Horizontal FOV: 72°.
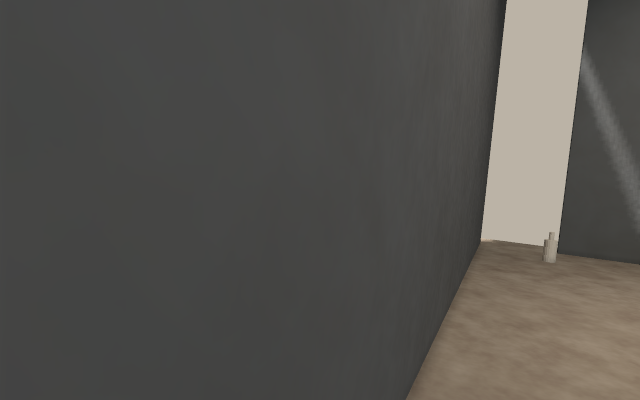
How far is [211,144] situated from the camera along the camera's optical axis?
0.304m

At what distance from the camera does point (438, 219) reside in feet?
4.446

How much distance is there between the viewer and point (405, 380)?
1115mm

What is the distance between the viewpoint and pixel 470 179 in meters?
2.270

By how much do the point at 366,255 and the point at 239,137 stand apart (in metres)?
0.393

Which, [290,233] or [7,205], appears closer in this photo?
[7,205]

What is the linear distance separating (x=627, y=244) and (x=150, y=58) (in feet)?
13.427

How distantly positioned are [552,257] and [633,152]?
42.93 inches

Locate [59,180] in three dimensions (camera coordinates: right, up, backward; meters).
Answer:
(-0.121, 0.009, -0.204)

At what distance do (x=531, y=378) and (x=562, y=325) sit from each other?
2.077 feet

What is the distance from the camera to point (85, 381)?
0.229 metres

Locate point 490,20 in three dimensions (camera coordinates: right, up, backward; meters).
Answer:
(0.924, 0.973, -2.380)

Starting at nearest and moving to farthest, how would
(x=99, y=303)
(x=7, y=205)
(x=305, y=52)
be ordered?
(x=7, y=205), (x=99, y=303), (x=305, y=52)

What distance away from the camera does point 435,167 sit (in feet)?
3.930

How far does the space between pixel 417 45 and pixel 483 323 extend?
4.335 ft

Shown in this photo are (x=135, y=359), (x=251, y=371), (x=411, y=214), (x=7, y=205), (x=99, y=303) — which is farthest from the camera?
(x=411, y=214)

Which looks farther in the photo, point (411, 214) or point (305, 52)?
point (411, 214)

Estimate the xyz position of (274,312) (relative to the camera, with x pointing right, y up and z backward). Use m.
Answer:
(-0.043, -0.107, -0.417)

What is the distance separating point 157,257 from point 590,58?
4097 millimetres

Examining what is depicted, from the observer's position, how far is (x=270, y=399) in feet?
1.404

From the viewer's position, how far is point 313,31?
1.411 ft

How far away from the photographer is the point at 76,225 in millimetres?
215

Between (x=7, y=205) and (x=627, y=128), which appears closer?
(x=7, y=205)
